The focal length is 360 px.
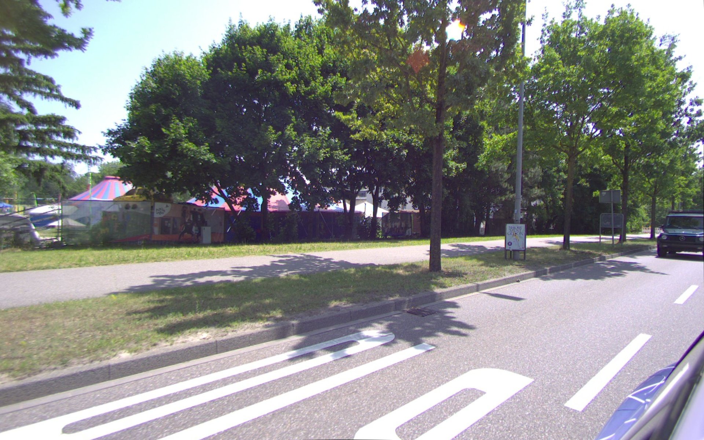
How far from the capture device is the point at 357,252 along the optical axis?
40.2ft

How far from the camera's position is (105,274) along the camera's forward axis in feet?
24.2

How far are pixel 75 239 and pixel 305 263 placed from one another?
37.0ft

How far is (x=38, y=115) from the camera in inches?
479

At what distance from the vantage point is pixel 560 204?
4162cm

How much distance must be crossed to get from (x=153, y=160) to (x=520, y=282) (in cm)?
1434

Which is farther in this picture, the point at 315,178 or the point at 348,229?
the point at 348,229

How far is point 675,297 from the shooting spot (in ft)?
23.5

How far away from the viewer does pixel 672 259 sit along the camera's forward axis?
1451 centimetres

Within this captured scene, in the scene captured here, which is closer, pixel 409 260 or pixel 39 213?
pixel 409 260

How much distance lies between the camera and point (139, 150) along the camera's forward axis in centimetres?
1468

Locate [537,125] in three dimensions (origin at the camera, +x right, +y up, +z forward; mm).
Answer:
(8517, 3884, 16305)

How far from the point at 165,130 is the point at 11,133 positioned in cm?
482

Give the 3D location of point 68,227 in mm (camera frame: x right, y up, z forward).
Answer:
(-11204, -432, 14631)

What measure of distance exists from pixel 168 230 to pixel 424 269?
13452mm

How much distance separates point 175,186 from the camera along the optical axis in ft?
52.2

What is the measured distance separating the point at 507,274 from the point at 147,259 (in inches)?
352

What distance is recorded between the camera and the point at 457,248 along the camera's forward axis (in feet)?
49.0

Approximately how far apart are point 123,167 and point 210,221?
4.92 meters

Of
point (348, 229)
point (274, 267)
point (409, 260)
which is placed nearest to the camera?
point (274, 267)

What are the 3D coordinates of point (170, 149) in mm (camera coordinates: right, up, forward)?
(-7494, 2725, 15431)

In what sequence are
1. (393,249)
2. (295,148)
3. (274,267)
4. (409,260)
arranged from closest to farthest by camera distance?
(274,267) → (409,260) → (393,249) → (295,148)

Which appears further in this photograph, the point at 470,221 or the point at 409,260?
the point at 470,221
